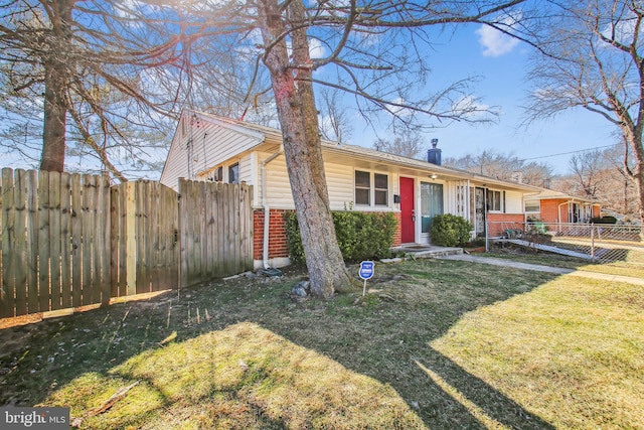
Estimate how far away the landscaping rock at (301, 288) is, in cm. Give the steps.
Edges: (291, 289), (309, 289)
True size ≈ 28.7 cm
Apparent size = 309 - 291 = 18 px
Focal length ≈ 280 px
Distance from the camera = focal length × true size / apparent size = 280 × 28.7 / 18 = 446.4 cm
